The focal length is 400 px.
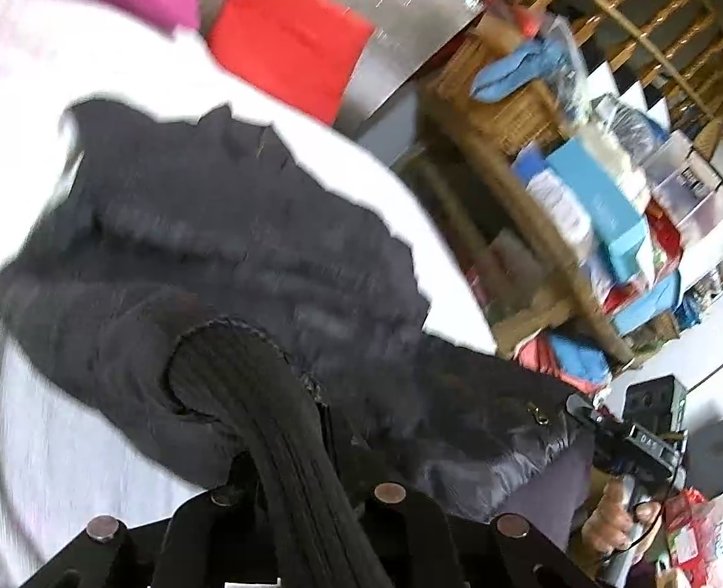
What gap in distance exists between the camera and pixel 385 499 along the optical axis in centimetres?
8.3

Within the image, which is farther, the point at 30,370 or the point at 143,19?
the point at 143,19

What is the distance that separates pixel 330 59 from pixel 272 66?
0.602 feet

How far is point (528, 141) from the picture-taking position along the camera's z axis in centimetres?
94.1

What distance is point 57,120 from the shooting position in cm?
32.5

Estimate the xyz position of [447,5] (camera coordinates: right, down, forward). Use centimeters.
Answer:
(29.3, -86.1, 96.1)

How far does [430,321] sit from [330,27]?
0.821 m

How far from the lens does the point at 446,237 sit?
1.346 m

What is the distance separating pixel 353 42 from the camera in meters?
0.957

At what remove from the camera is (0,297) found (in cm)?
17.9

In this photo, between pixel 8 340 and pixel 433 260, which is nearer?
pixel 8 340

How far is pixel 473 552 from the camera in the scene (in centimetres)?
7.2

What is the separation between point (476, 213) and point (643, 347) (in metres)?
1.066

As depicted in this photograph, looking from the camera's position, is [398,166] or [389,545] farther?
[398,166]

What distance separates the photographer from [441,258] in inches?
34.93

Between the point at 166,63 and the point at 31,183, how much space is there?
0.381 meters

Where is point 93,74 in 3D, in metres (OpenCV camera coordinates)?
(-0.390, -0.348, 0.442)
